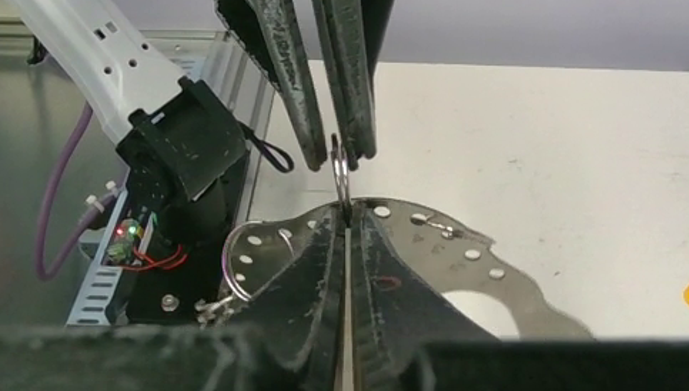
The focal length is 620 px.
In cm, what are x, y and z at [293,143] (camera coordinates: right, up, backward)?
(-5.3, 5.5, -63.8)

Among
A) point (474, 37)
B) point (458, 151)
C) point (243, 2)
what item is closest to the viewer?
point (243, 2)

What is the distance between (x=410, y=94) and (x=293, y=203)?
0.659 ft

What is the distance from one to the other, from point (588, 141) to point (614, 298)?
0.624ft

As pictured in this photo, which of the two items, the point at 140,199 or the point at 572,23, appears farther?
the point at 572,23

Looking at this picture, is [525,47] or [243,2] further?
[525,47]

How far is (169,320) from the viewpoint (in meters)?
0.498

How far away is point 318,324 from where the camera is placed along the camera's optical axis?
0.082m

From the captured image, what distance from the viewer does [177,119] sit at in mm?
454

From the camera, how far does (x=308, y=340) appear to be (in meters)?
0.075

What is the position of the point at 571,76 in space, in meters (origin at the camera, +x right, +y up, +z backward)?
(0.267, 0.140, -0.709)

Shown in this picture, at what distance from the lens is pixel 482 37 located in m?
0.748

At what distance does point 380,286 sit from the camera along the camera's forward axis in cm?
9.6

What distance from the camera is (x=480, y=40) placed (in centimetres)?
75.3

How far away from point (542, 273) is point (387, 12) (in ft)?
1.311

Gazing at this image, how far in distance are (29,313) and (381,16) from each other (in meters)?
0.449

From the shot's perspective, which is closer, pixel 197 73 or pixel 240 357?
pixel 240 357

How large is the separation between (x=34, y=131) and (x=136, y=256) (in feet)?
0.730

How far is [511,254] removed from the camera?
1.778ft

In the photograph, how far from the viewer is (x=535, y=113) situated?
0.666m

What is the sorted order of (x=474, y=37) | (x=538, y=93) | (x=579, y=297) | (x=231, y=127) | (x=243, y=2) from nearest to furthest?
(x=243, y=2)
(x=231, y=127)
(x=579, y=297)
(x=538, y=93)
(x=474, y=37)

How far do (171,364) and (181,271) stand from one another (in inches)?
20.22

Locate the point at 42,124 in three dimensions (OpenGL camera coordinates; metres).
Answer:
(-0.325, 0.077, -0.661)
